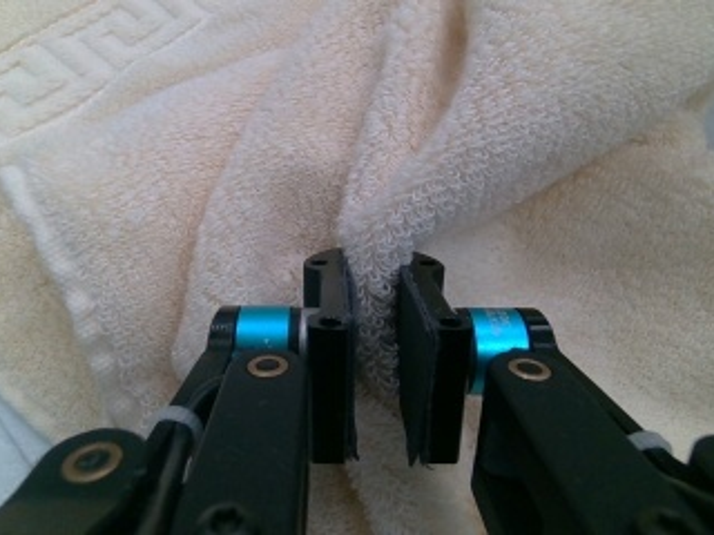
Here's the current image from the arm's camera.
(1) What's the depth of the towel at [543, 224] in this frame?
(a) 13.8 cm (b) 27.8 cm (c) 6.8 cm
Solution: a
(2) Is the distance from the camera to the spot at pixel [476, 183] smaller than the distance from the camera to the spot at pixel [315, 344]?
(a) Yes (b) No
Solution: b
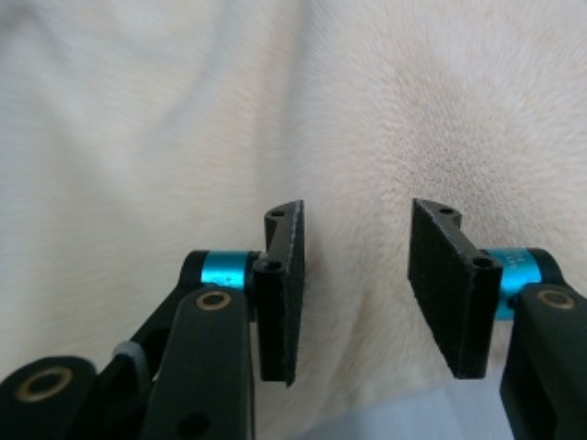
(3) What's the depth of the spot at pixel [299, 21] in this frame?
(a) 20.6 cm (b) 36.6 cm (c) 6.6 cm (d) 11.7 cm
Solution: a
(4) Is the distance from the camera to the spot at pixel [375, 41] smaller than the distance from the camera to the spot at pixel [186, 406]?
(a) No (b) Yes
Solution: a
